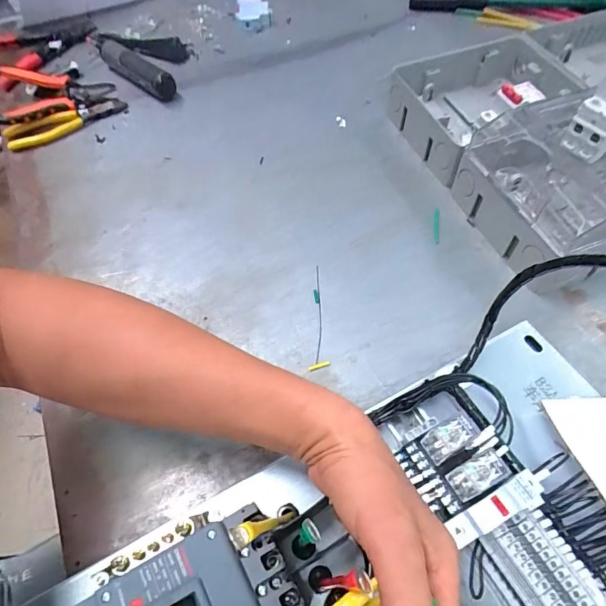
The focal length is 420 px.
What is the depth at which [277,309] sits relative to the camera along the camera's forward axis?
0.446m

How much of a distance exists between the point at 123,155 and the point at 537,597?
0.636 metres

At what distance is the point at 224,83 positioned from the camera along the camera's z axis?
66.5 centimetres

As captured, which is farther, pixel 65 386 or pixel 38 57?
pixel 38 57

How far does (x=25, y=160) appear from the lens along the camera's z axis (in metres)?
0.563

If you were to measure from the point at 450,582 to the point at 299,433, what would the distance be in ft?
0.384

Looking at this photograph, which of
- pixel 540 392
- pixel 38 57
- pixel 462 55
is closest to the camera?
pixel 540 392

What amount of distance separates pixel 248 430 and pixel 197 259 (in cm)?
26.5

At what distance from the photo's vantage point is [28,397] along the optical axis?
3.342 ft

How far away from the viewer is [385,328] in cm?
42.6

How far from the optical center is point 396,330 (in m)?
0.426

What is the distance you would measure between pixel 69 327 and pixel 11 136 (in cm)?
47.1

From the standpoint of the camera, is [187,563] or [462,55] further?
[462,55]

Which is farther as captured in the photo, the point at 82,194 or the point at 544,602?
the point at 82,194

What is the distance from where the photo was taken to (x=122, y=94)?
662 millimetres

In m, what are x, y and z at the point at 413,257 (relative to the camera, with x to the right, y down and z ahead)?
(0.126, -0.050, 0.485)

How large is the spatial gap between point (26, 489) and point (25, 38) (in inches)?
35.75

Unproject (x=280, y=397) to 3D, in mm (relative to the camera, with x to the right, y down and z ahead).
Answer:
(-14, 60, 256)

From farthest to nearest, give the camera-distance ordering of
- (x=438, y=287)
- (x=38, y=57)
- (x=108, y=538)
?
(x=38, y=57) → (x=438, y=287) → (x=108, y=538)

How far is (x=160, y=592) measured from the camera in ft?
0.759

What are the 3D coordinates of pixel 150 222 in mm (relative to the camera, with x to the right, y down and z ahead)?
(-182, -94, 515)

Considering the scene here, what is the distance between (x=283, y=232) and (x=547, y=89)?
0.441 metres

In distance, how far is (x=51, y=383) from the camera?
10.43 inches
